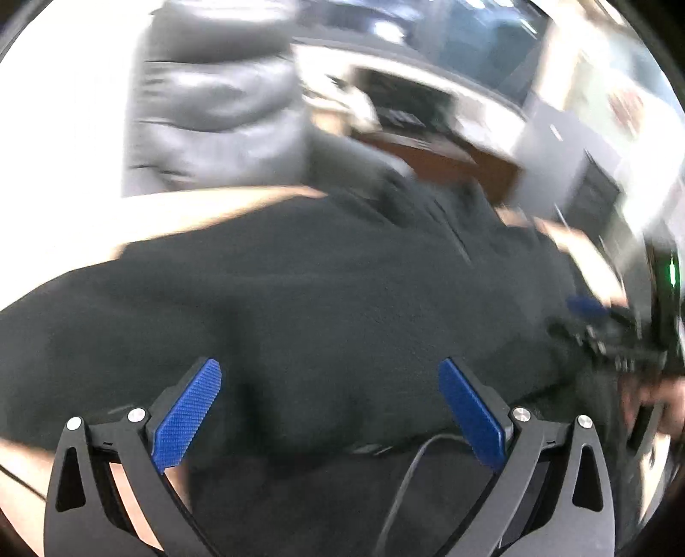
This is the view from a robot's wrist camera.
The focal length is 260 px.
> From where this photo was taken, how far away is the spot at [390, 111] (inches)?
42.0 in
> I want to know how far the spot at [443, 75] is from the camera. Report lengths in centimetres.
118.7 cm
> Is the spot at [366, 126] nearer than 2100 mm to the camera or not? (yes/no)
Yes
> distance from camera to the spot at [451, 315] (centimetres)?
21.2 cm
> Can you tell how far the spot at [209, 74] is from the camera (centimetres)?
50.9 cm
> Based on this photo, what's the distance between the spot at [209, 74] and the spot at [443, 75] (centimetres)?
145.9 cm
